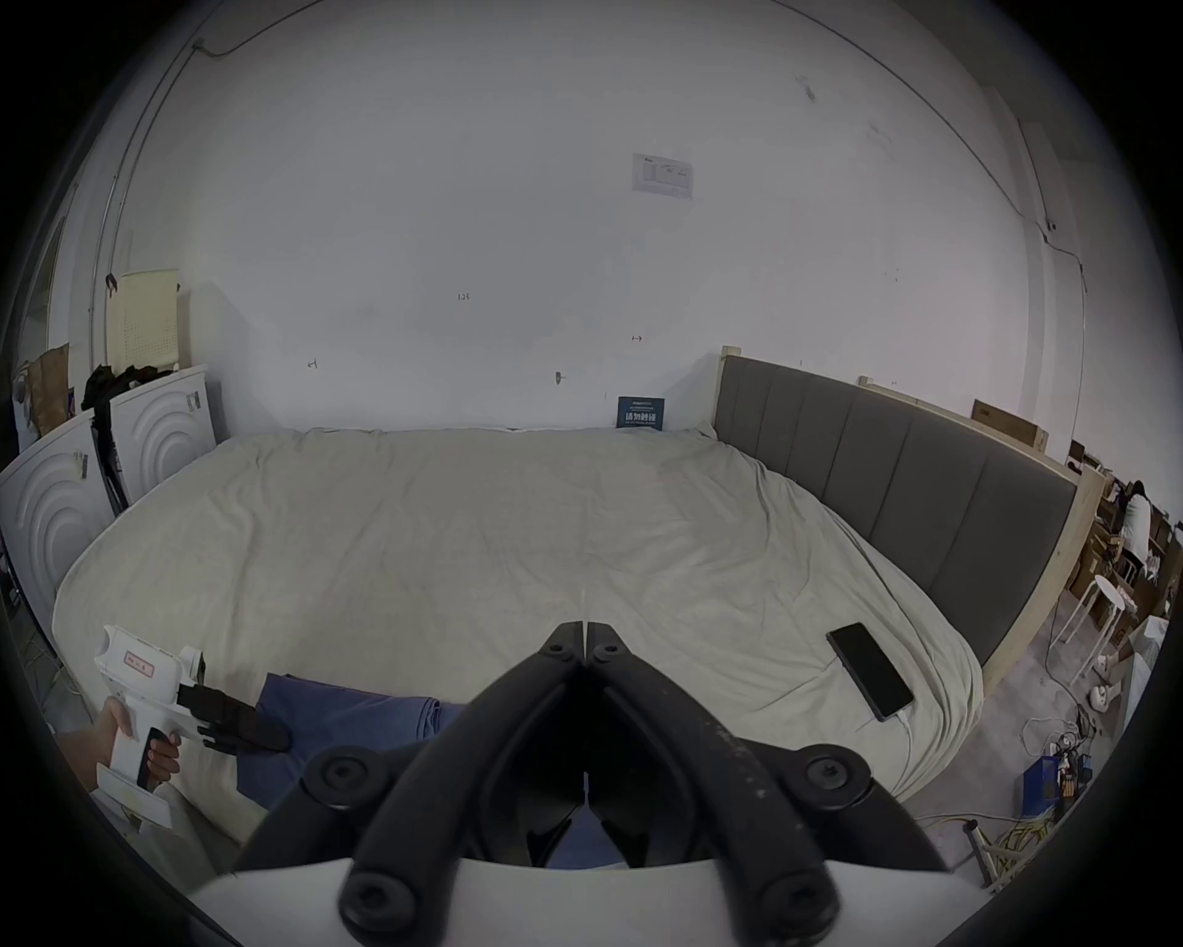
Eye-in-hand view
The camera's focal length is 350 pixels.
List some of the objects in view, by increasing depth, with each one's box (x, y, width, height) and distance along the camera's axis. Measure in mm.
- beige bed sheet: [53, 429, 929, 411], 493 mm
- dark blue sign: [616, 397, 48, 33], 1274 mm

